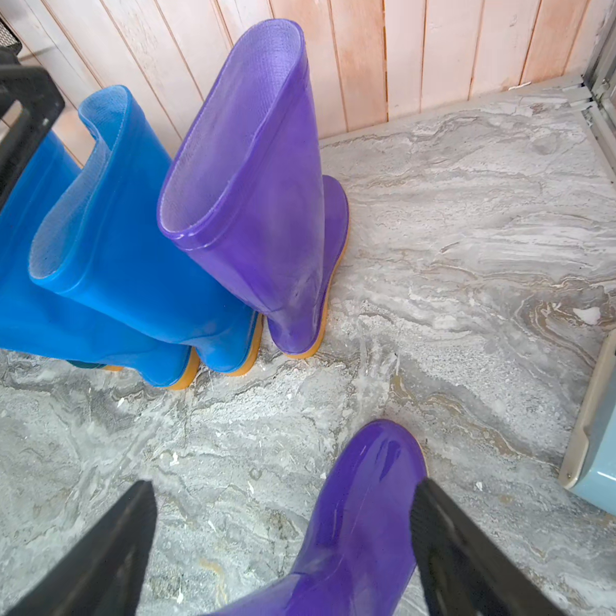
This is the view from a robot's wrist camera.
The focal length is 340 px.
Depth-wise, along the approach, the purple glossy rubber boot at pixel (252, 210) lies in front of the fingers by 15.2 centimetres.
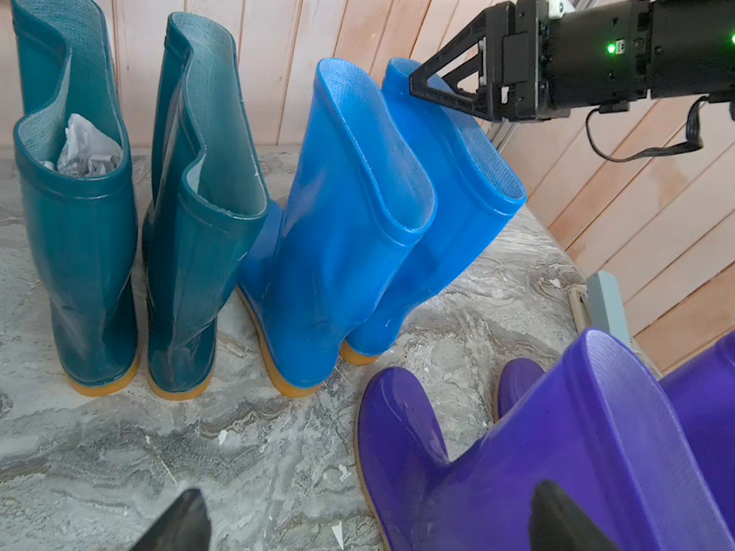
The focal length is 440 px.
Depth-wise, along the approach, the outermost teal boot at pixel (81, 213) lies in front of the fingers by 13.7 centimetres.
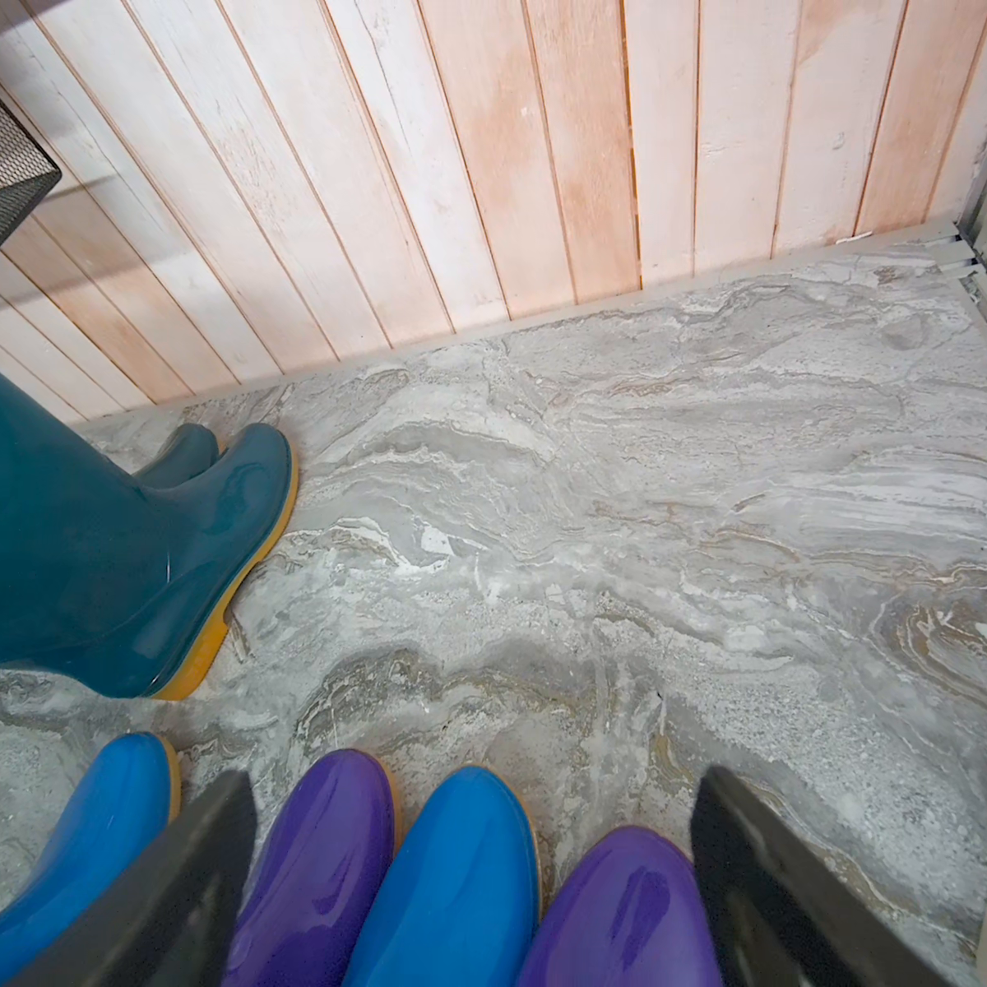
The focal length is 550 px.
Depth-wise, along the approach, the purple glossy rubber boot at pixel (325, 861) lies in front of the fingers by 12.6 centimetres.
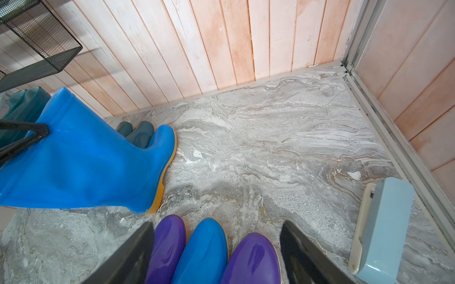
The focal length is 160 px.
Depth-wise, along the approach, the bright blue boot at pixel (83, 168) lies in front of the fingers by 13.4 centimetres.
